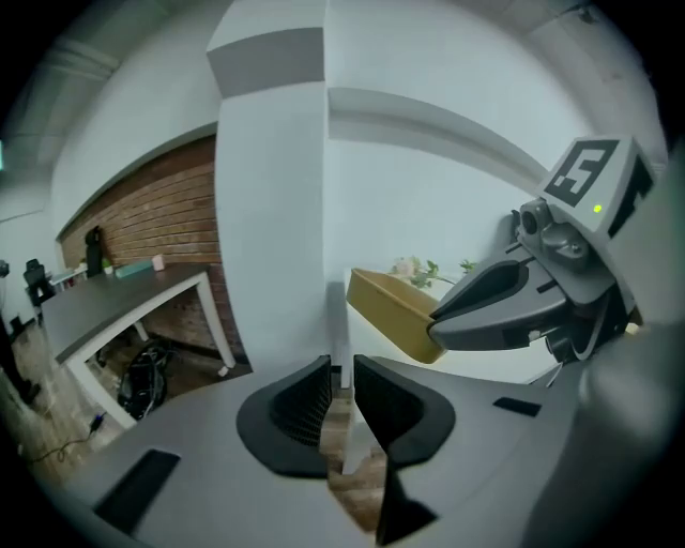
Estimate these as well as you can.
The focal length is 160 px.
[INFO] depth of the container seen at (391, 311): 165 millimetres
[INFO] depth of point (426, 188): 663 millimetres
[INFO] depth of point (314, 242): 551 millimetres
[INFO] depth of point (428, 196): 675 millimetres
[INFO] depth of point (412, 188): 663 millimetres
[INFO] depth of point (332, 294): 819 millimetres
